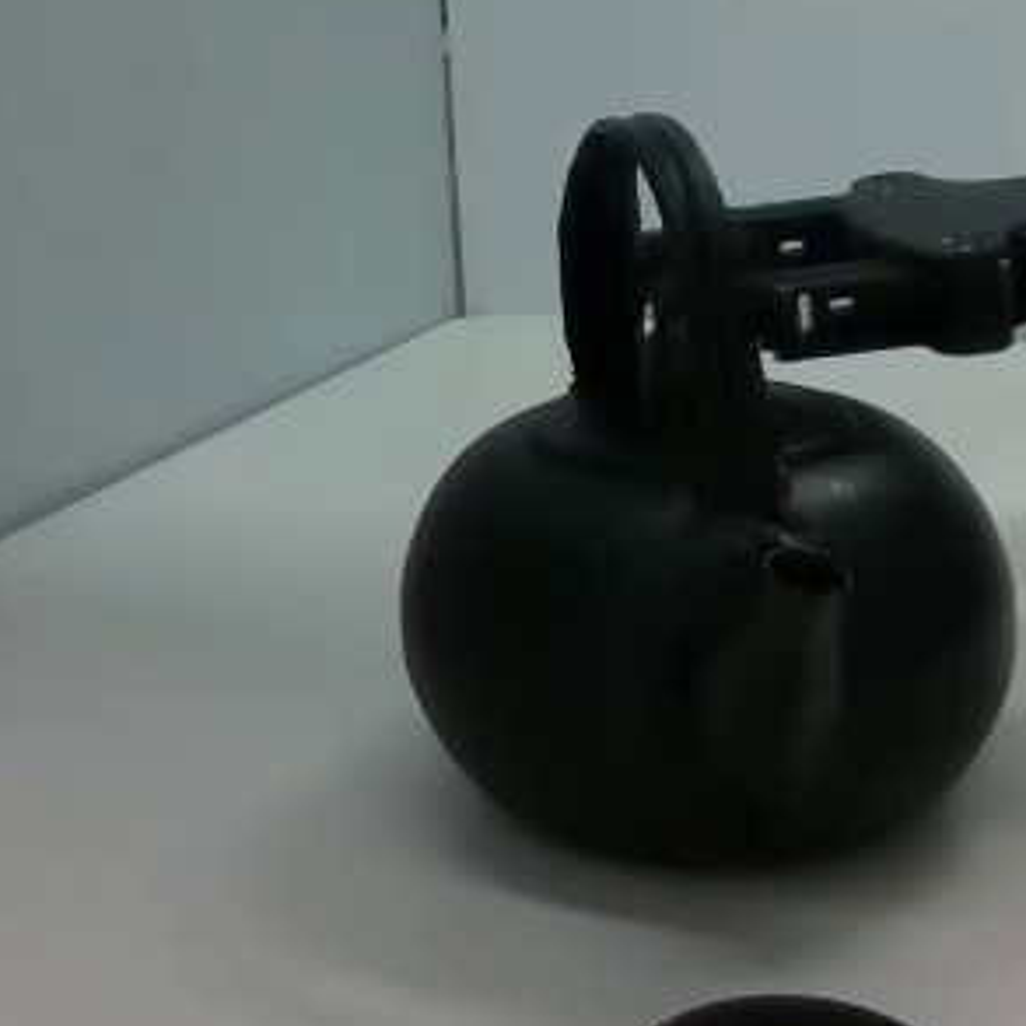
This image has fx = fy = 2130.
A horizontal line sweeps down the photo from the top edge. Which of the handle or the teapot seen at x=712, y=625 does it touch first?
the handle
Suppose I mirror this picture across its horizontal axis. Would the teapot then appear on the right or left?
right
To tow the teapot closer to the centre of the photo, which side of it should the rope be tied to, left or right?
left
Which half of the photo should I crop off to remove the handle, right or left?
right
